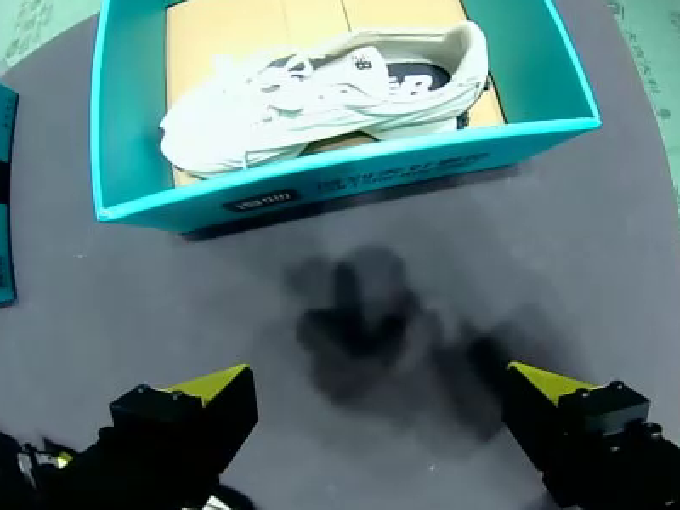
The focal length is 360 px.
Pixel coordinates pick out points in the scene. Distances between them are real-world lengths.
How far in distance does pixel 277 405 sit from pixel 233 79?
30.4cm

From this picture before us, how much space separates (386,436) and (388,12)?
0.46m

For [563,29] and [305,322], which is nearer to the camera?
[563,29]

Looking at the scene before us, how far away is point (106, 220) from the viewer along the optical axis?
0.659ft

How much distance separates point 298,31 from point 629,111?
1.457 ft

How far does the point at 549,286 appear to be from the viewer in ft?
1.12

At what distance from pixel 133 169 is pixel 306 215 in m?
0.17

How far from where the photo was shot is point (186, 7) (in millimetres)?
331

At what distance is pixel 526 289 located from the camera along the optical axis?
343 millimetres

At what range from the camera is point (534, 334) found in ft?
1.12

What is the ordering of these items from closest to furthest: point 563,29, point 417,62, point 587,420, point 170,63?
point 587,420 < point 563,29 < point 417,62 < point 170,63

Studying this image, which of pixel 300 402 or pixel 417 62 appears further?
pixel 300 402

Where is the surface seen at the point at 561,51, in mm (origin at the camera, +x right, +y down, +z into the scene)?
(171, -162, 212)

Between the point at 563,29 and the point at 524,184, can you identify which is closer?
the point at 563,29

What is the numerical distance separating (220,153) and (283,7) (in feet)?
0.68

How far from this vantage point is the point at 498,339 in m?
0.34

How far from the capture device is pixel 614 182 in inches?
13.54

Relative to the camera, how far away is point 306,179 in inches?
8.96

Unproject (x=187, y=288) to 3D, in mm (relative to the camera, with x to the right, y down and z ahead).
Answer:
(-154, 34, 341)

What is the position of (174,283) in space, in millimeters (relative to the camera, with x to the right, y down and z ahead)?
(-170, 29, 341)

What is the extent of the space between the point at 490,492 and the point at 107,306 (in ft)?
1.62

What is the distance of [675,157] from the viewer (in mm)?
1137

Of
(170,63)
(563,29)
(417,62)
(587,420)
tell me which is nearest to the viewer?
(587,420)
